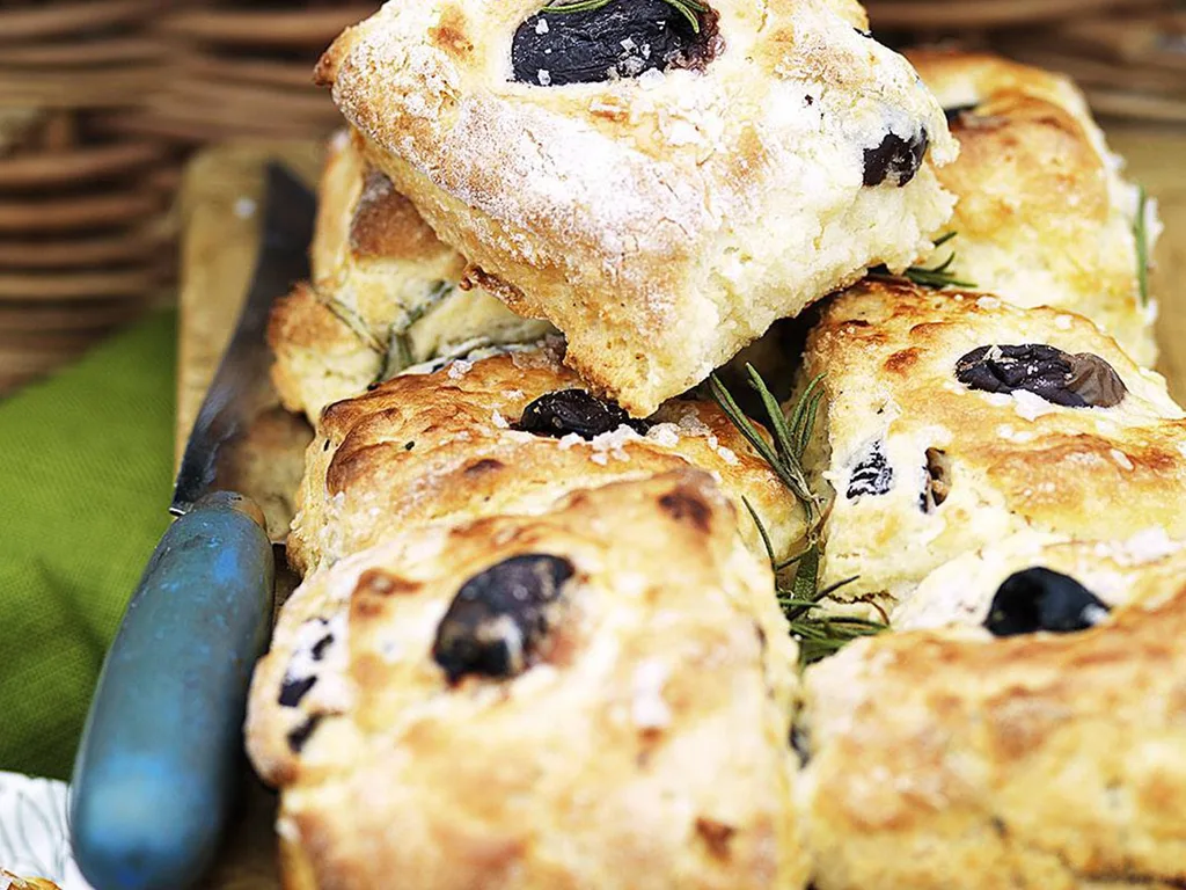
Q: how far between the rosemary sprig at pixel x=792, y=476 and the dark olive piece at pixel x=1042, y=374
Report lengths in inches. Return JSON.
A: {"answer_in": 1.5}
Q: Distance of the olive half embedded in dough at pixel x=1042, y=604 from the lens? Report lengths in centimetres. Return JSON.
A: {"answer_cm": 25.4}
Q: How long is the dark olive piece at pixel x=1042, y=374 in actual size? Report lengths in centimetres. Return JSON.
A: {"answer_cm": 2.4}
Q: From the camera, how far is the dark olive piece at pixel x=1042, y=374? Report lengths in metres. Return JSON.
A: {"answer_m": 0.293}
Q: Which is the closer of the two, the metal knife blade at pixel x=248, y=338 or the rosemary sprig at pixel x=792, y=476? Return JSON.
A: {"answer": "rosemary sprig"}
